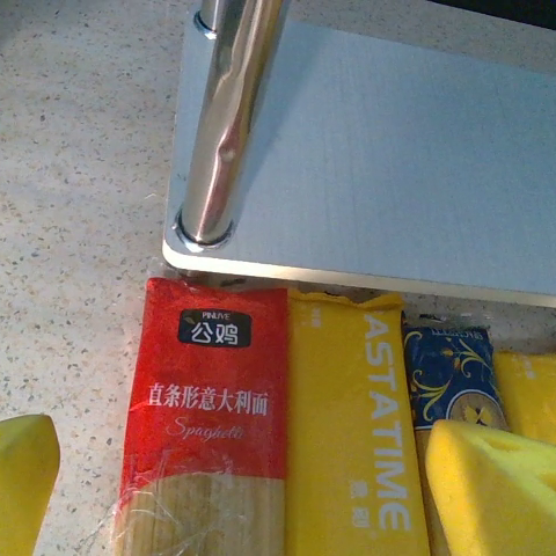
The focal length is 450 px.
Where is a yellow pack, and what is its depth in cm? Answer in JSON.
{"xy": [345, 429], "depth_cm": 24.1}
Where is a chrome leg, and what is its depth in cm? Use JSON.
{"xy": [224, 116], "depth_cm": 16.1}
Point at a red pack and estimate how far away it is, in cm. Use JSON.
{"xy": [206, 405], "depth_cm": 23.1}
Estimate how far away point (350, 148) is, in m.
0.28
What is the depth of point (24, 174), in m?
0.30
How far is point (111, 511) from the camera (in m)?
0.23
